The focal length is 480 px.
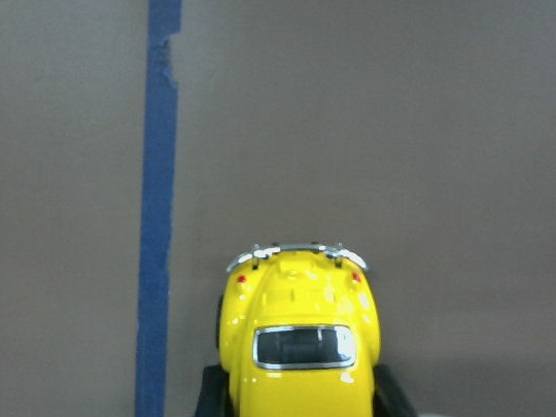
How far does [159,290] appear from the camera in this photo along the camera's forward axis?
0.157 m

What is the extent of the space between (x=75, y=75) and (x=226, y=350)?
0.098m

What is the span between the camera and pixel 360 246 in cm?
15.6

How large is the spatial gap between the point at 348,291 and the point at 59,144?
10.2cm

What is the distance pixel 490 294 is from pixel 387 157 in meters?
0.057

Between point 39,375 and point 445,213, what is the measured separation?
0.480ft

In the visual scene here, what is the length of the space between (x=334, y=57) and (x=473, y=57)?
0.140 feet

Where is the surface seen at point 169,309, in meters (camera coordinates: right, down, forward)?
(-0.036, 0.034, 0.158)

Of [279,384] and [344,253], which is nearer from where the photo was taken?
[279,384]

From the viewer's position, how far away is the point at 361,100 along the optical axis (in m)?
0.152

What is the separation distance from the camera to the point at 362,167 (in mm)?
154

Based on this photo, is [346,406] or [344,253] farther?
[344,253]

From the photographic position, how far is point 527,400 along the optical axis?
162mm

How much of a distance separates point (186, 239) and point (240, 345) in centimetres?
4.1

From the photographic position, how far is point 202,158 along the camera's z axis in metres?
0.153

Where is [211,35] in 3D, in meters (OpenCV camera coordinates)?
(-0.021, -0.054, 0.150)

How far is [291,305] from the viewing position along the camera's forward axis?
0.434 feet

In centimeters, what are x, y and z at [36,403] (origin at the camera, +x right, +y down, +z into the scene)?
(-8.3, 6.7, 16.1)

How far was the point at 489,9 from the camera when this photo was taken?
0.150 metres

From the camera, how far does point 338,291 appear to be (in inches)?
5.34

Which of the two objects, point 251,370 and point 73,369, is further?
point 73,369
